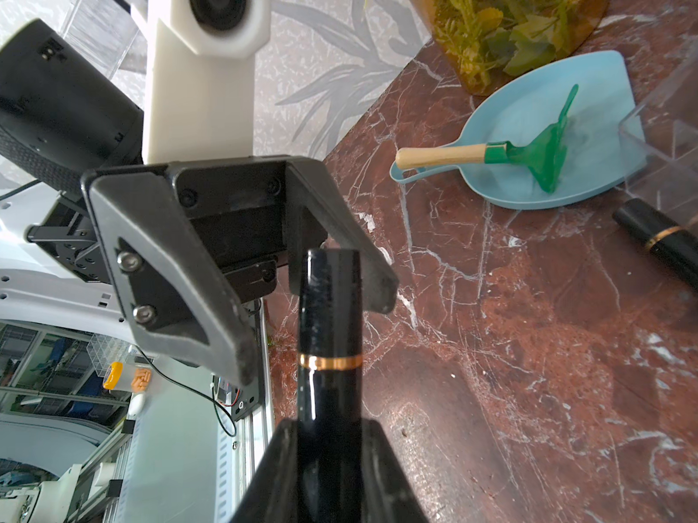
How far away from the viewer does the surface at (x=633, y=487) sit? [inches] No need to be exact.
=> 7in
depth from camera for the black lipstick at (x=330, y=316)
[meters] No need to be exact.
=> 0.08m
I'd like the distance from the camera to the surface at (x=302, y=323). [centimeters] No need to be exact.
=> 9cm
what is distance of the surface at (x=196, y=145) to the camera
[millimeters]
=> 129mm
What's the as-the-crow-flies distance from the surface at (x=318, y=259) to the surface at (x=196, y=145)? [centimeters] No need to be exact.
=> 9cm
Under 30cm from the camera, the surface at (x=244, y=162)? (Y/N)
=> Y
